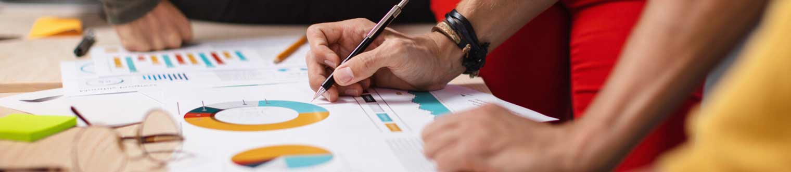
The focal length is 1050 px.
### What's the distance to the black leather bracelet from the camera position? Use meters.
About 1.13m.

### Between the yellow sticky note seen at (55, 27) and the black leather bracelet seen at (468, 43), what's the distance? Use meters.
About 0.69m.

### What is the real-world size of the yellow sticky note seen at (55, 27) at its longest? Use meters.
About 0.07m.

